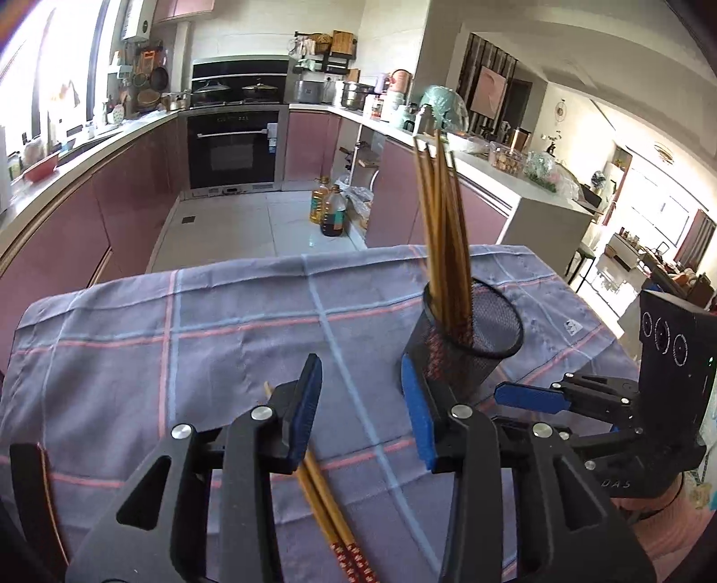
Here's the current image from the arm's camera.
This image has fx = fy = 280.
distance from camera to the point at x=344, y=506? Roughly is fine. roughly 0.16 m
distance from camera to the point at x=390, y=198? Roughly is fine. roughly 1.27 m
distance from camera to the point at x=178, y=135? Roughly is fine. roughly 1.55 m
